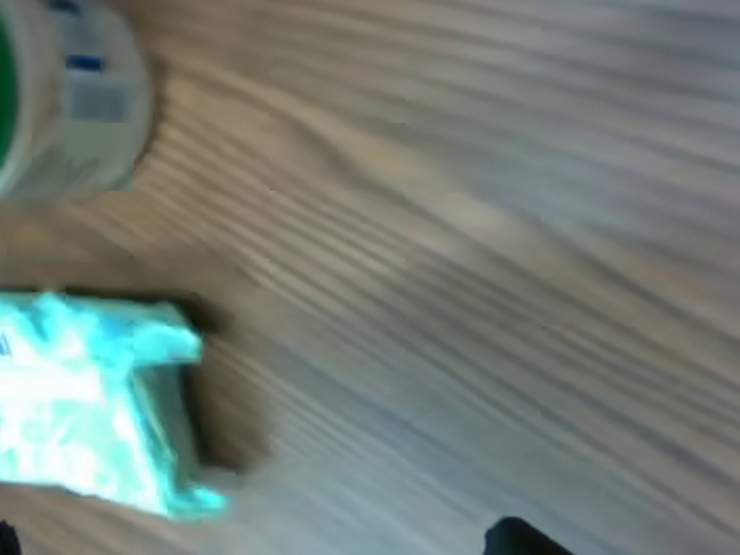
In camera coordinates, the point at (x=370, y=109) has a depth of 19.8 centimeters.
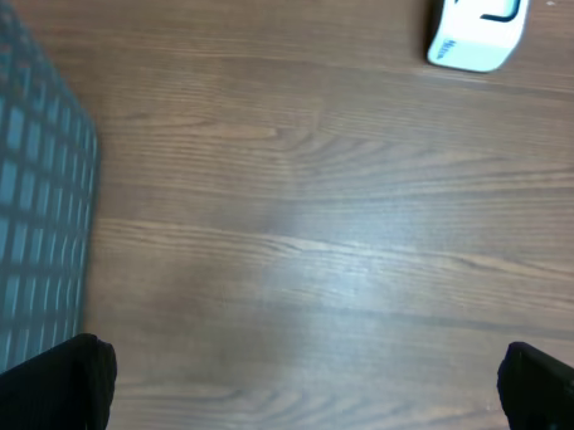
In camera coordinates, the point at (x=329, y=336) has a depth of 43.2 centimeters.
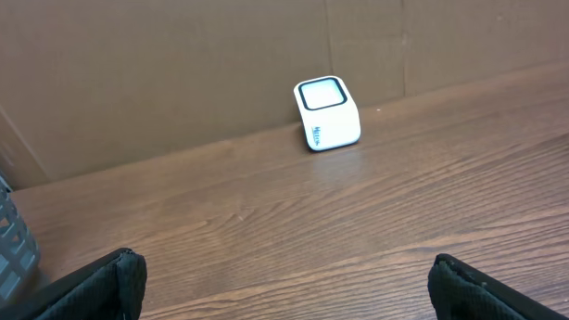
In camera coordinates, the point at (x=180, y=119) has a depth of 62.0 centimeters.
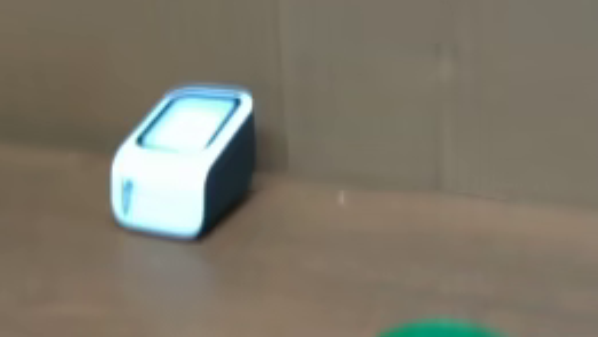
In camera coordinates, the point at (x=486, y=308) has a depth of 47.9 centimeters.
